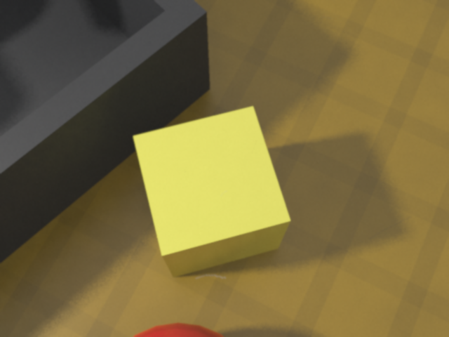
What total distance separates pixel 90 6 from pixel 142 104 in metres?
0.104

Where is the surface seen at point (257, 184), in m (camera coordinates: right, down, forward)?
(0.015, 0.007, 0.246)

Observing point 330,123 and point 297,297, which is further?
point 330,123

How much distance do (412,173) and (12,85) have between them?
0.777 feet

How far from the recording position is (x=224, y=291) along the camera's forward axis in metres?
0.286

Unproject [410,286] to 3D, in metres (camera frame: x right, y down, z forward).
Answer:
(0.097, 0.061, 0.287)

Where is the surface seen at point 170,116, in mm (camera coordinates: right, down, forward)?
(-31, -29, 314)

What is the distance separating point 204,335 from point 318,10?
0.216 metres

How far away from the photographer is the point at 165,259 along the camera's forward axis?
9.57 inches

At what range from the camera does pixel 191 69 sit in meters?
0.288

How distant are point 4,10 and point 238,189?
203 mm

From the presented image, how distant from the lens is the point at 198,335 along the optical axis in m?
0.228

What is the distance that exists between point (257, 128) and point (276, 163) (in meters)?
0.060

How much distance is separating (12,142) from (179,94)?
0.324 feet

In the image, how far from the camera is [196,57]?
11.14 inches

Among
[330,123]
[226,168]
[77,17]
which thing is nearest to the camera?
[226,168]

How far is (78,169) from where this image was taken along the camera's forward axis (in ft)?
0.910

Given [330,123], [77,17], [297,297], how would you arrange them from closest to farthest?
1. [297,297]
2. [330,123]
3. [77,17]

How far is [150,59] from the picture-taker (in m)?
0.250

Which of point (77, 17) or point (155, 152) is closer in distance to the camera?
point (155, 152)

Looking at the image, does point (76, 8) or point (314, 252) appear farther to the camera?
point (76, 8)

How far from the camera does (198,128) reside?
0.836 ft

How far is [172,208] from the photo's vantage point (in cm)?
24.2
